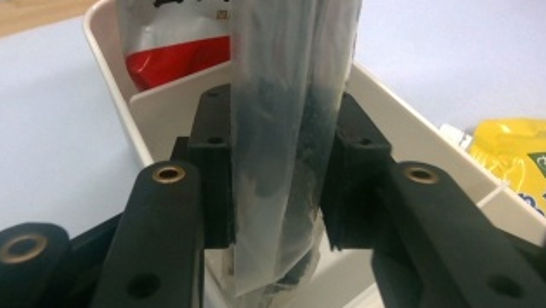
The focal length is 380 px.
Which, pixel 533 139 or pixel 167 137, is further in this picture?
pixel 533 139

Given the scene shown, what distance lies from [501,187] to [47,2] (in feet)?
1.328

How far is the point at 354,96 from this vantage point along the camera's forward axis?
233mm

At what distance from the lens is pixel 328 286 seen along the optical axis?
0.196m

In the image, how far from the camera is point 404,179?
7.8 centimetres

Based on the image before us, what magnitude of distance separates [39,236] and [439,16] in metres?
0.410

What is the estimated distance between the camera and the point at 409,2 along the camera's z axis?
39.1 cm

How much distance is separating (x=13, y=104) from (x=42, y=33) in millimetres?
82

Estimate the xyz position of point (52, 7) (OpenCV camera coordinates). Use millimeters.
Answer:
(-213, -142, 344)

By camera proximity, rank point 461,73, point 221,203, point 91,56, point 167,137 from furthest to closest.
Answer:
point 461,73, point 91,56, point 167,137, point 221,203

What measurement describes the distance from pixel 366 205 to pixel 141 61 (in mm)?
135

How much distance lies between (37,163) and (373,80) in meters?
0.208

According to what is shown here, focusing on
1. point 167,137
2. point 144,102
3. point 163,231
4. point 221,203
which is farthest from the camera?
point 167,137

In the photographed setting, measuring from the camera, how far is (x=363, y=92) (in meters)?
0.228

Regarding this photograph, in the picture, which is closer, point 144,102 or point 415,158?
point 144,102

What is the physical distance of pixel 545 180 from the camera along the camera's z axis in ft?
0.776

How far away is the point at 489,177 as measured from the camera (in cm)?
18.3

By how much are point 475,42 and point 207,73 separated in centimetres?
28.3

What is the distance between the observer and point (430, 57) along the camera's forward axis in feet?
1.095

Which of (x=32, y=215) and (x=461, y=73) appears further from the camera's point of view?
(x=461, y=73)

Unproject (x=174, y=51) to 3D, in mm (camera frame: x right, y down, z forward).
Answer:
(-51, -53, 188)

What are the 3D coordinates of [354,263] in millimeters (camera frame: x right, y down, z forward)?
(43, 59, 206)

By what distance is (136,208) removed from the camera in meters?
0.068
